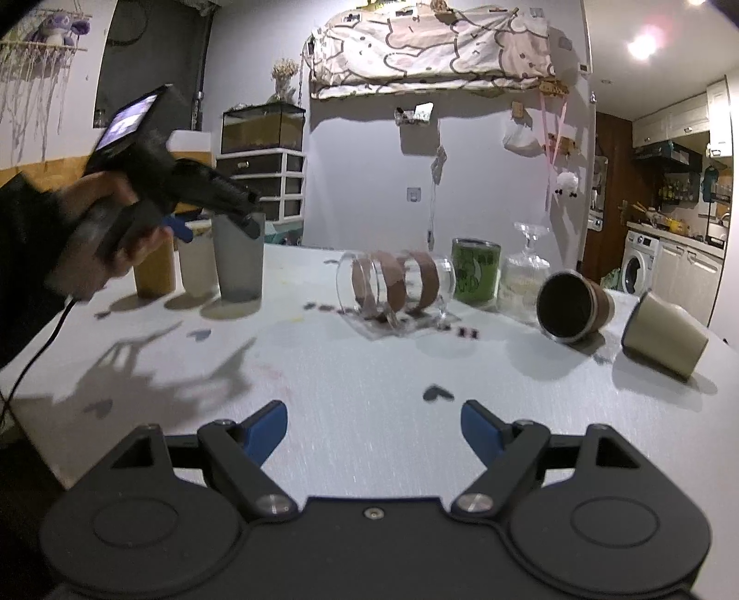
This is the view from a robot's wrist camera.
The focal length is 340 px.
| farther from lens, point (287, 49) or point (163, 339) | point (287, 49) |
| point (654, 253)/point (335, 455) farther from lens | point (654, 253) |
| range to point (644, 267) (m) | 2.073 |
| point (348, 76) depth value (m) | 1.070 |
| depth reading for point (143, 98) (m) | 0.191 |
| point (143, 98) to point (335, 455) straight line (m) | 0.317 |
